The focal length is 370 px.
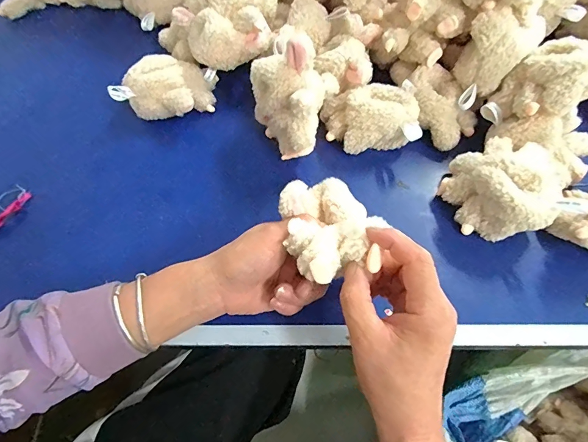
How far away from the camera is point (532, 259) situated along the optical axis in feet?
1.271

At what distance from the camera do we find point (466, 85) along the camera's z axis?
0.436 m

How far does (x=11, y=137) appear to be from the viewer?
19.05 inches

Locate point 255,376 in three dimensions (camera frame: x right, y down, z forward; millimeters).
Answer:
(-44, 178, 425)

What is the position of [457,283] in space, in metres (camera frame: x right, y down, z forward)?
(0.167, 0.064, 0.382)

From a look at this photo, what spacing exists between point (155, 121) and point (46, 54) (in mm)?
238

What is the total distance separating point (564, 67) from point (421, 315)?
1.038 feet

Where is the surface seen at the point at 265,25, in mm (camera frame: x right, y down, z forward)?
(-37, -247, 470)

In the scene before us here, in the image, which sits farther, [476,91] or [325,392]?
[325,392]

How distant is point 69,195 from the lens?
44.3 centimetres

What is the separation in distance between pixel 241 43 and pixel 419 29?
21.9cm

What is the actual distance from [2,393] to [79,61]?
454 mm

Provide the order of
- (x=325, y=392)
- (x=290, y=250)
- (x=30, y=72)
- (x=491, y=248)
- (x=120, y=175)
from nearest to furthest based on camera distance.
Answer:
(x=290, y=250) → (x=491, y=248) → (x=120, y=175) → (x=30, y=72) → (x=325, y=392)

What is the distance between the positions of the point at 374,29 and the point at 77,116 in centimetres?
40.0

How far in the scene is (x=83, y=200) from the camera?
1.448ft

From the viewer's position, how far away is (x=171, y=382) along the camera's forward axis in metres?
0.418

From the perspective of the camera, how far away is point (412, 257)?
0.253 metres

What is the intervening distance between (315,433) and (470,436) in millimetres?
324

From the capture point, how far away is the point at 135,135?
1.583 feet

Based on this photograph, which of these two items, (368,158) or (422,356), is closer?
(422,356)

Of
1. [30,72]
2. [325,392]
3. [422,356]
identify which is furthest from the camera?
[325,392]

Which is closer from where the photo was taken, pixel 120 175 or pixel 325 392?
pixel 120 175

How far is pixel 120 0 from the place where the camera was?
60.3cm
